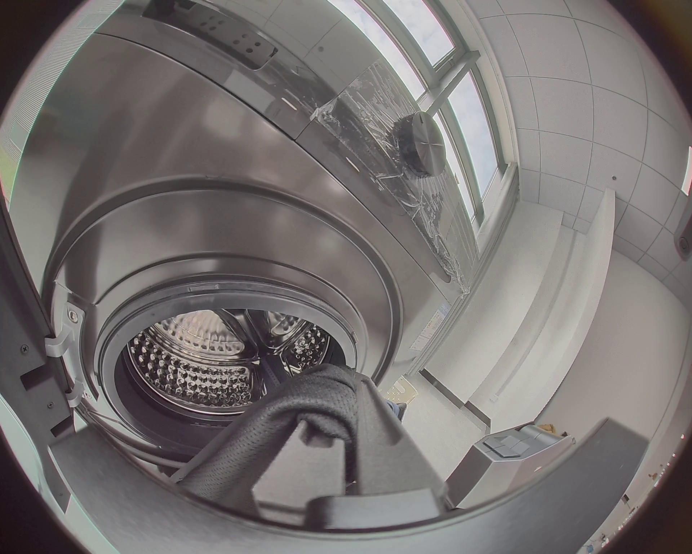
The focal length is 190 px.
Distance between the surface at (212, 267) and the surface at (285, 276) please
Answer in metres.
0.056

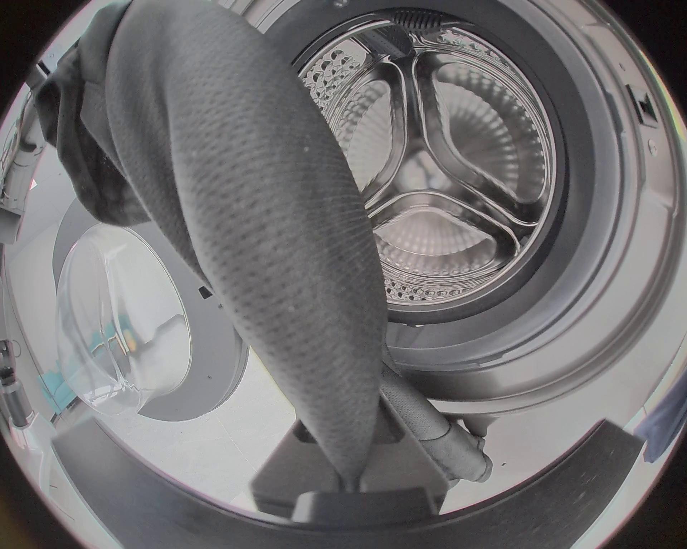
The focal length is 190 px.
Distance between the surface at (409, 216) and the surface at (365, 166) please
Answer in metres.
0.149

